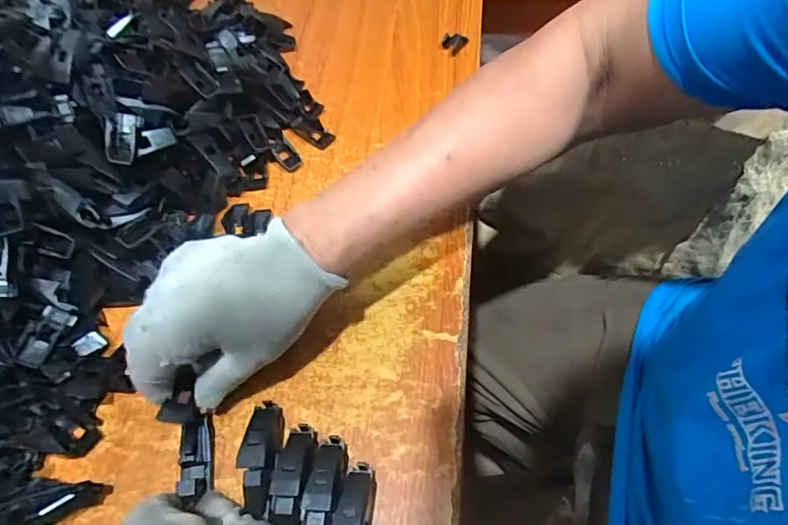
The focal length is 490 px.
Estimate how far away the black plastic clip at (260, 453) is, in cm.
31.2
